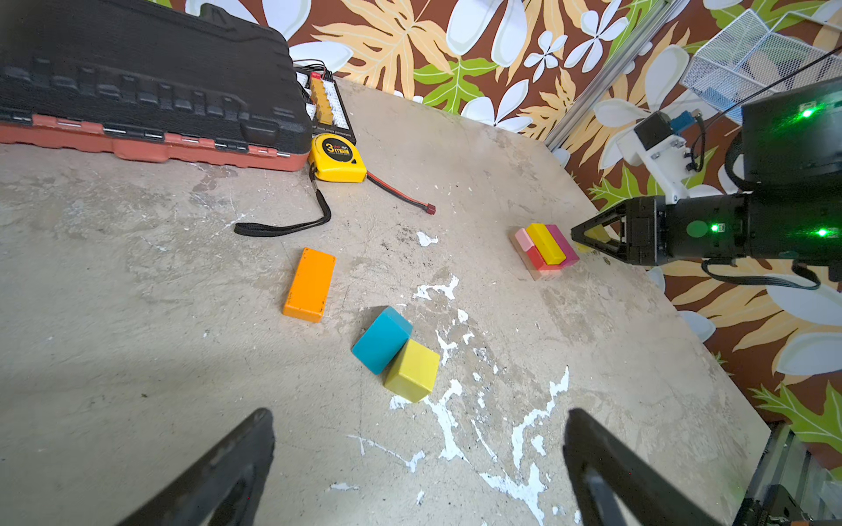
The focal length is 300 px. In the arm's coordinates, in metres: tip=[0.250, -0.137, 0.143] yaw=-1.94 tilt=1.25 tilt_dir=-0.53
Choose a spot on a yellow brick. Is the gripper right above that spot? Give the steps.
Yellow brick: at (554, 256)
Going straight down, the gripper lands at: (320, 490)
Gap right in the image ≈ 0.244 m
Gap up in the image ≈ 0.240 m
Image right, in the arm's axes = (cos(yaw), sin(yaw)) = (cos(-1.94), sin(-1.94)) = (-0.361, -0.933)
Image up, in the arm's axes = (-sin(yaw), cos(yaw)) = (0.933, -0.361)
Move = gap right × image right + gap up × image up = 0.244 × (-0.361, -0.933) + 0.240 × (0.933, -0.361) = (0.136, -0.314) m
New position = tip + move = (0.250, -0.137) + (0.136, -0.314) = (0.386, -0.451) m
Length of the move = √(0.136² + (-0.314)²) = 0.342 m
Lined up (within 0.02 m)? 0.342 ≥ 0.02, so no
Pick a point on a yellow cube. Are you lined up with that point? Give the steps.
Yellow cube: at (410, 378)
Going straight down, the gripper lands at: (320, 490)
Gap right in the image ≈ 0.046 m
Gap up in the image ≈ 0.061 m
Image right, in the arm's axes = (cos(yaw), sin(yaw)) = (cos(-1.94), sin(-1.94)) = (-0.361, -0.933)
Image up, in the arm's axes = (-sin(yaw), cos(yaw)) = (0.933, -0.361)
Move = gap right × image right + gap up × image up = 0.046 × (-0.361, -0.933) + 0.061 × (0.933, -0.361) = (0.040, -0.065) m
New position = tip + move = (0.250, -0.137) + (0.040, -0.065) = (0.290, -0.202) m
Length of the move = √(0.040² + (-0.065)²) = 0.076 m
Lined up (within 0.02 m)? 0.076 ≥ 0.02, so no
